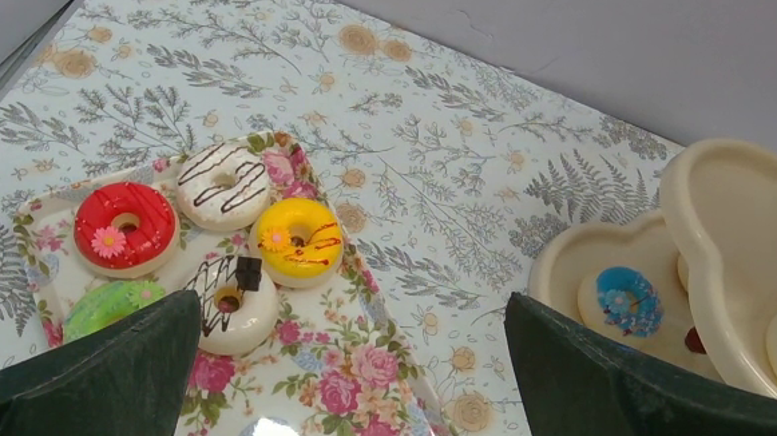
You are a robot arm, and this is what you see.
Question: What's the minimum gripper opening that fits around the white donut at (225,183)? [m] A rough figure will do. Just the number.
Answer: 0.06

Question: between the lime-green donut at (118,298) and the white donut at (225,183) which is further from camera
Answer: white donut

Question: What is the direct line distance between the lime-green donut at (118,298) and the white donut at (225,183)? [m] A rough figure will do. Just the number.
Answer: 0.11

